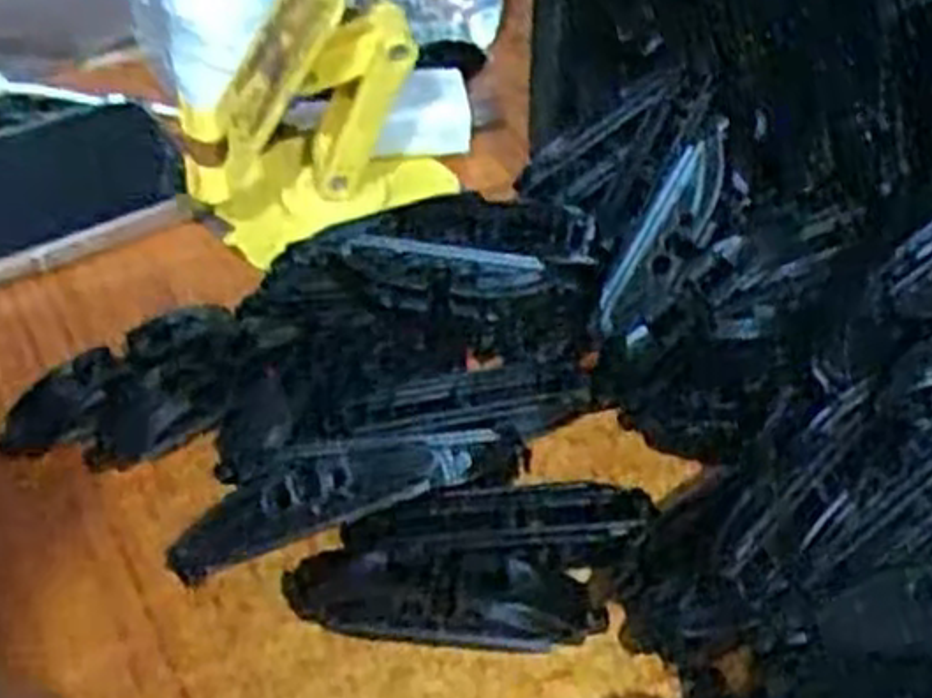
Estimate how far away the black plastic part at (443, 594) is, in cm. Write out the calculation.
Edge pixels: (284, 598), (603, 604)
Physical size: about 8.5 cm
Size in pixels = sqrt((603 - 284)^2 + (604 - 598)^2) = 319 px
Focal length: about 1250 px
Depth = focal length * physical size / size in pixels = 1250 * 8.5 / 319 = 33.3 cm
